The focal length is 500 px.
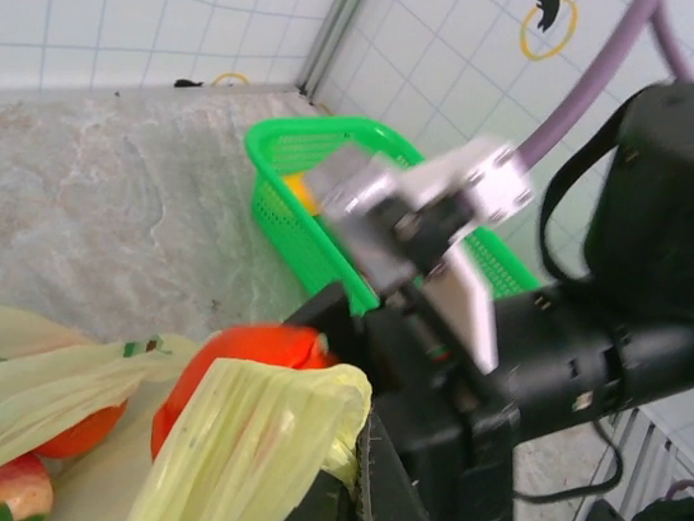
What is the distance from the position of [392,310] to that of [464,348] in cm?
3.7

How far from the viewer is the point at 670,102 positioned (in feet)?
0.52

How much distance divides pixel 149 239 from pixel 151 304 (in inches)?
3.13

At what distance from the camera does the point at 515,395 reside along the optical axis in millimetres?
171

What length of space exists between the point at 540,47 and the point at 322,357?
639 mm

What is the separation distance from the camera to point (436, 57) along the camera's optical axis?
0.76m

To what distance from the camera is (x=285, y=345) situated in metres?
0.18

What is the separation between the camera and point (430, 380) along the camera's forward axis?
0.16 m

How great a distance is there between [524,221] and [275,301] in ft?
1.37

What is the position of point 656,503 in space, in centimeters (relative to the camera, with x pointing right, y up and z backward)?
(26.3, -20.6, -41.7)

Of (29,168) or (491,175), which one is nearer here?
(491,175)

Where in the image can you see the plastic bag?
[237,453]

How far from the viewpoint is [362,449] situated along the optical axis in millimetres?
76

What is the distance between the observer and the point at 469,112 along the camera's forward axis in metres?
0.75

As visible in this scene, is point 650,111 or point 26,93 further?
point 26,93

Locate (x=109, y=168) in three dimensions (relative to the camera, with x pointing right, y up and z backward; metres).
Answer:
(-0.255, 0.099, -0.532)

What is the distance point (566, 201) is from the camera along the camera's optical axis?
2.292ft
